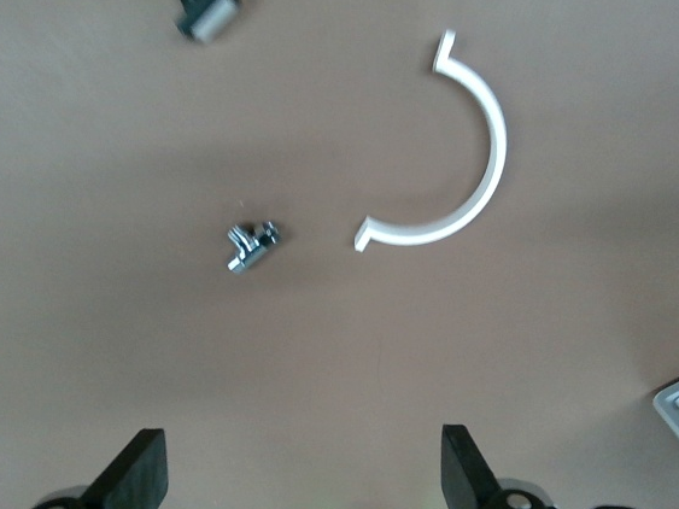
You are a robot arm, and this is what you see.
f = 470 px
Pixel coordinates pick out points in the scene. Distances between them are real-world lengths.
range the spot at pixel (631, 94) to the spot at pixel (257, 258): 360 mm
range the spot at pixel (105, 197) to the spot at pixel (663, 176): 516 mm
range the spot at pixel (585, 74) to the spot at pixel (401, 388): 352 mm
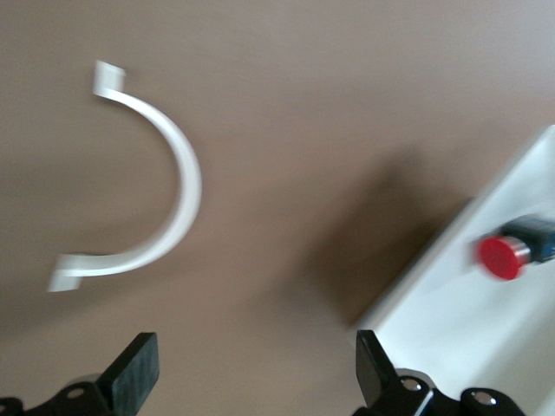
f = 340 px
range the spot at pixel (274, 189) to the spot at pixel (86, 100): 191 mm
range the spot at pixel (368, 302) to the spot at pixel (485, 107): 311 mm
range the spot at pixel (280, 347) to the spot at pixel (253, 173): 236 mm
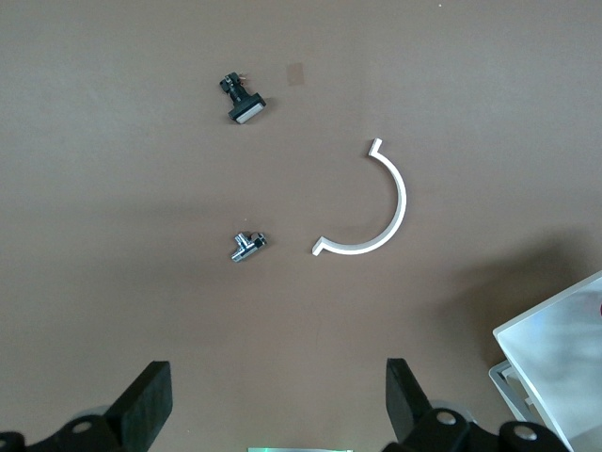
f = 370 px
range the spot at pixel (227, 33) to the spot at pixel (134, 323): 480 mm
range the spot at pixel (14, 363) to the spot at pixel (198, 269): 386 mm
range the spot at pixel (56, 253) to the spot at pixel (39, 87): 255 mm
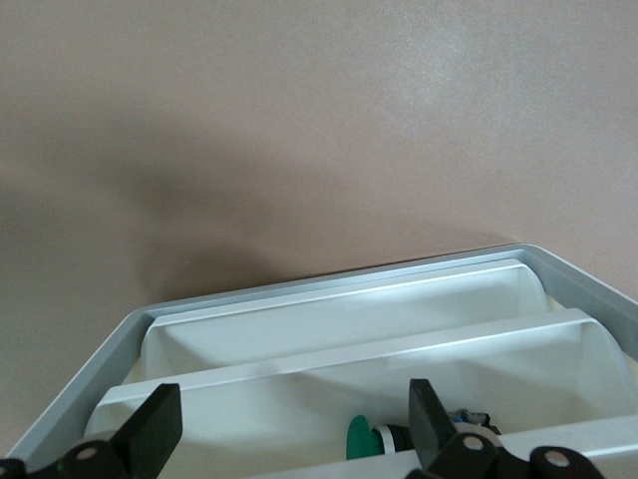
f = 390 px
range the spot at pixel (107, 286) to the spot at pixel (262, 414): 155 mm
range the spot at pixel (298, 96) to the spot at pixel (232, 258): 115 mm
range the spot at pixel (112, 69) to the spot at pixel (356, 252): 187 mm
